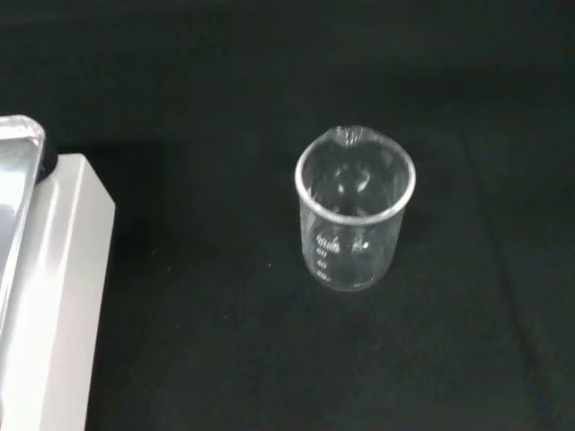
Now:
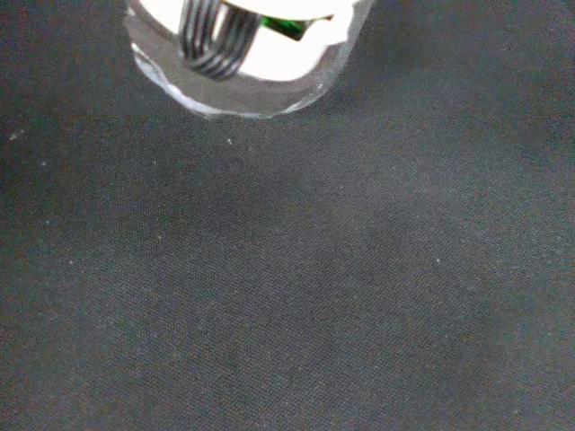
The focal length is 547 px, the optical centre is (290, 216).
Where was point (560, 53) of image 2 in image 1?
[472, 224]
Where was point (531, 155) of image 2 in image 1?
[442, 286]
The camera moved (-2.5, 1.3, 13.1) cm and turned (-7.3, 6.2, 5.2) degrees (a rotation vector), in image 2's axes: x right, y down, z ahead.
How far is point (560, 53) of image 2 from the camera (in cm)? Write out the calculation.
Same point in image 1: (472, 224)
Lens distortion: small
With the camera's turn undone = (472, 224) rotated by (7.3, -6.2, -5.2) degrees = (406, 141)
Disparity in x = 406 − 560 = -154 px
Pixels from centre = 406 − 290 = 116 px
Depth = (focal length × move right − pixels from centre × move ahead) ÷ disparity = (547 × (-2.5) − 116 × 13.1) ÷ (-154) = (-1367.5 − 1519.6) ÷ (-154) = -2887.1 ÷ (-154) = 18.7 cm
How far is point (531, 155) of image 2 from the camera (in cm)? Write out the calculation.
Same point in image 1: (442, 286)
Lens distortion: small
With the camera's turn undone = (442, 286) rotated by (7.3, -6.2, -5.2) degrees = (381, 204)
Disparity in x = 381 − 531 = -150 px
Pixels from centre = 381 − 290 = 91 px
Depth = (focal length × move right − pixels from centre × move ahead) ÷ disparity = (547 × (-2.5) − 91 × 13.1) ÷ (-150) = (-1367.5 − 1192.1) ÷ (-150) = -2559.6 ÷ (-150) = 17.1 cm
